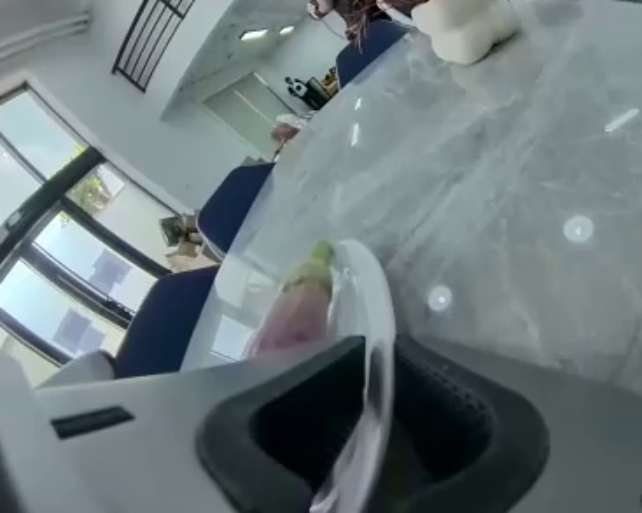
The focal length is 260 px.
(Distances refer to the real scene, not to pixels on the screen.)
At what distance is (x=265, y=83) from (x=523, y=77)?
8.555 m

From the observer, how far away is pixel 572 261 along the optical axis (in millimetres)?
75

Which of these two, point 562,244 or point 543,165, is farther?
point 543,165

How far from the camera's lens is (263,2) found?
10.818 ft

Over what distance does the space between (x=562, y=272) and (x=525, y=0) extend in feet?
1.312

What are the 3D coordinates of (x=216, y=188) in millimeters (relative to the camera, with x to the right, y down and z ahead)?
(-1854, -1132, 4513)

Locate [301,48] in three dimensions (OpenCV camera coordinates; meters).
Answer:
(-0.777, -5.588, 5.996)

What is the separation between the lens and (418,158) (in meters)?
0.199

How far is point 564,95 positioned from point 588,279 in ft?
0.419

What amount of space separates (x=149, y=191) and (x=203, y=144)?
4.437 feet

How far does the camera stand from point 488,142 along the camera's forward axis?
0.462 ft

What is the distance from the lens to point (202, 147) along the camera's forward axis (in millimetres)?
4553

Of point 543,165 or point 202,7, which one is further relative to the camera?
point 202,7

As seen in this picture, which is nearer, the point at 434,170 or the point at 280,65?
the point at 434,170

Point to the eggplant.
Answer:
[286, 307]

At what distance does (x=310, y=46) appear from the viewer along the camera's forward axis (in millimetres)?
5925

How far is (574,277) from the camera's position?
7.2cm

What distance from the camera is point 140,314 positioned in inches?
22.45
